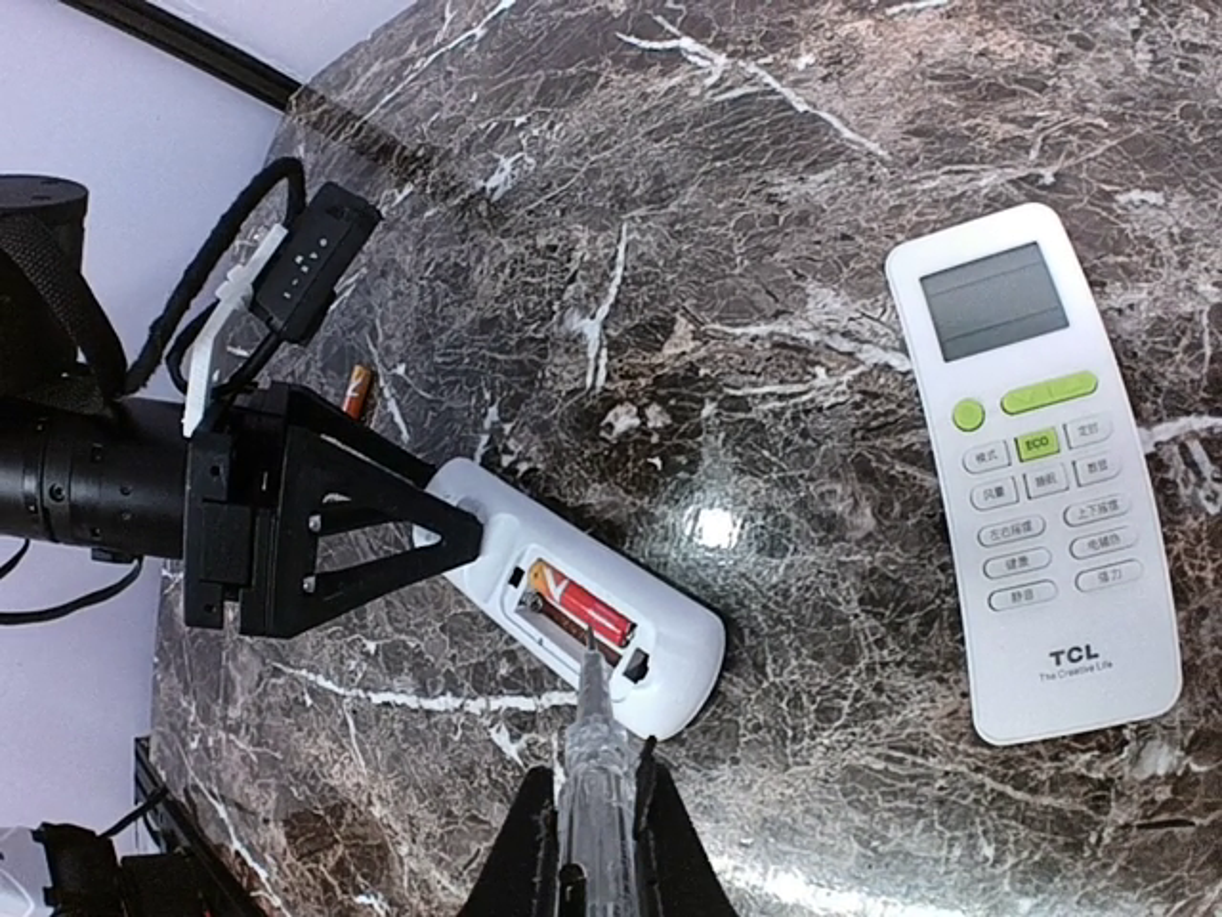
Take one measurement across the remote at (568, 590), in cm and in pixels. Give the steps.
Physical span ≈ 4.4 cm
Edge pixels: (527, 648), (602, 544)
Apparent span = √((602 − 527)² + (648 − 544)²) = 128 px
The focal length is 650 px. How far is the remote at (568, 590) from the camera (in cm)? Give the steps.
Distance = focal length × physical span ÷ apparent span = 650 × 4.4 ÷ 128 = 22.3 cm
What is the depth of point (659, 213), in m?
0.242
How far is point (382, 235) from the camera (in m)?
0.367
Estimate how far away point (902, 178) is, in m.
0.185
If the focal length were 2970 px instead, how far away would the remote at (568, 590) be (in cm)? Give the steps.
Distance = focal length × physical span ÷ apparent span = 2970 × 4.4 ÷ 128 = 102.1 cm
